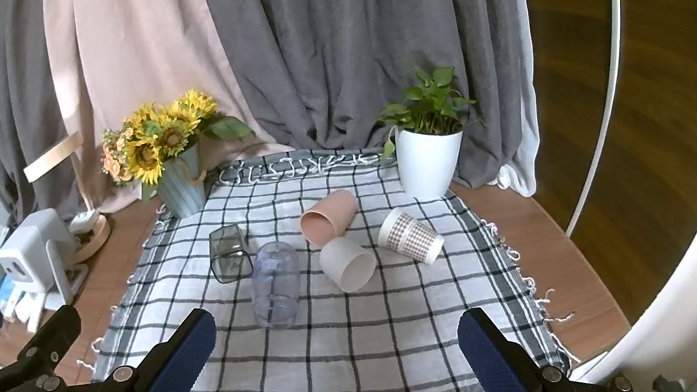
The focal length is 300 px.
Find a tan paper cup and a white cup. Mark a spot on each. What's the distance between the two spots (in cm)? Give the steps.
Tan paper cup: at (330, 217), depth ≈ 48.0 cm
White cup: at (349, 265), depth ≈ 40.1 cm
Difference in the image plane ≈ 7.2 cm
Depth difference = 48.0 − 40.1 = 7.9 cm
Distance = √(difference in the image plane² + depth difference²) = √(7.2² + 7.9²) = 10.7 cm
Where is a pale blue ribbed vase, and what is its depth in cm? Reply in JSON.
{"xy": [183, 197], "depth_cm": 59.8}
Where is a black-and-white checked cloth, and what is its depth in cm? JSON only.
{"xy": [370, 369], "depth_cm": 33.2}
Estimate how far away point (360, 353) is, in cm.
35.2
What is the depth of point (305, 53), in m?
0.557
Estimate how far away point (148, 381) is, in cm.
6.2
